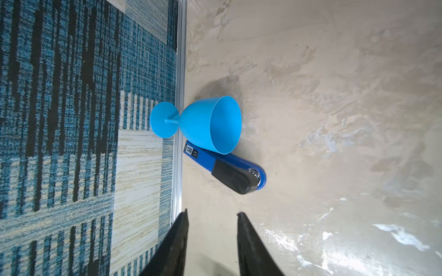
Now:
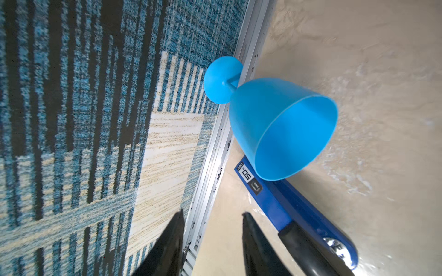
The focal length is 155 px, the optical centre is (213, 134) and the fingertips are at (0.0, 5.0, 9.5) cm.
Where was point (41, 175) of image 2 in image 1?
[41, 172]
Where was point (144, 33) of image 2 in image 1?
[107, 81]
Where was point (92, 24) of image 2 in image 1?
[76, 79]
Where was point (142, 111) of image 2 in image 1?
[111, 128]
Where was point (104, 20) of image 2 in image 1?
[82, 76]
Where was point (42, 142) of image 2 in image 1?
[44, 147]
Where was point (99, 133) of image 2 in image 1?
[81, 143]
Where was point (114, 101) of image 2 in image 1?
[90, 121]
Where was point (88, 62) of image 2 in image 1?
[74, 99]
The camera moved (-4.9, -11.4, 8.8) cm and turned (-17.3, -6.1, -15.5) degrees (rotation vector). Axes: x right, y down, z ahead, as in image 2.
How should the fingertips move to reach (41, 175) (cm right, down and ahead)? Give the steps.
Match in image 1: (41, 172)
Lens distortion: small
Without the rotation = (41, 172) rotated by (17.3, 6.1, 15.5) degrees = (74, 83)
Parallax in y = 83 - 175 = -92 px
Pixels from centre = 83 - 134 = -51 px
Depth = (focal length × move down - pixels from centre × move ahead) / parallax = (155 × (-11.4) - (-51) × 8.8) / (-92) = (-1767 - (-448.8)) / (-92) = -1318.2 / (-92) = 14.3 cm
Right of the camera ≈ -16.0 cm
Down from the camera ≈ 3.6 cm
From the fingertips = (right, down, depth) - fingertips = (-16.0, 3.6, 14.3) - (0.0, 5.0, 9.5) = (-16.0, -1.4, 4.8) cm
Between the fingers? no
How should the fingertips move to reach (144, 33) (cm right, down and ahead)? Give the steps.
Match in image 1: (107, 81)
Lens distortion: small
Without the rotation = (107, 81) rotated by (17.3, 6.1, 15.5) degrees = (138, -3)
Parallax in y = -3 - 33 = -36 px
Pixels from centre = -3 - 134 = -137 px
Depth = (focal length × move down - pixels from centre × move ahead) / parallax = (155 × (-11.4) - (-137) × 8.8) / (-36) = (-1767 - (-1205.6)) / (-36) = -561.4 / (-36) = 15.6 cm
Right of the camera ≈ -7.0 cm
Down from the camera ≈ -9.5 cm
From the fingertips = (right, down, depth) - fingertips = (-7.0, -9.5, 15.6) - (0.0, 5.0, 9.5) = (-7.0, -14.5, 6.1) cm
Between the fingers? no
